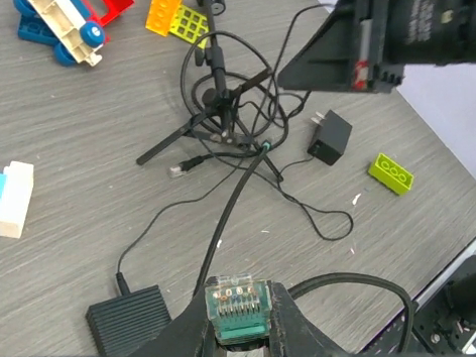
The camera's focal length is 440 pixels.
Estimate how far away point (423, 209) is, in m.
0.665
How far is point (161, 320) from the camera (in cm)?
39.7
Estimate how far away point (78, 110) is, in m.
0.496
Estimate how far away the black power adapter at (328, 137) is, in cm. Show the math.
Real span ≈ 4.8 cm
Edges: (316, 131), (346, 145)
Apparent span = √((346 − 316)² + (145 − 131)²) = 33 px
Distance = focal length × real span / apparent span = 440 × 4.8 / 33 = 64.0 cm
